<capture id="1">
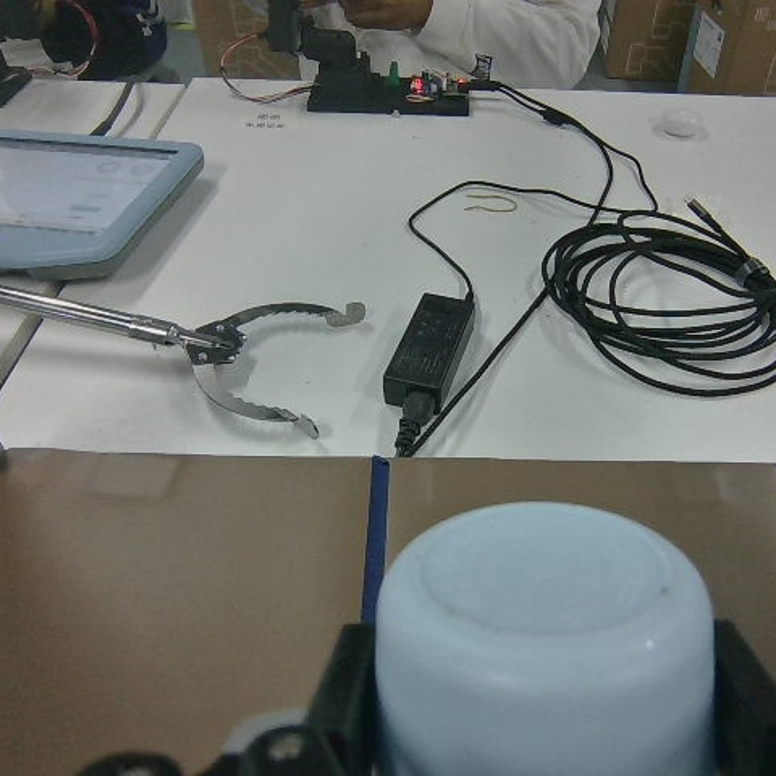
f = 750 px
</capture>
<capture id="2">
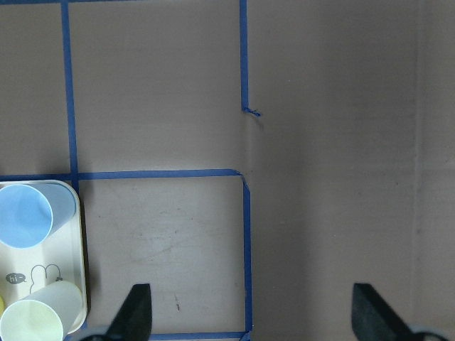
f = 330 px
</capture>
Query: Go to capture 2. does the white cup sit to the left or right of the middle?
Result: left
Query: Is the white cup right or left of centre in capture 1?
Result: right
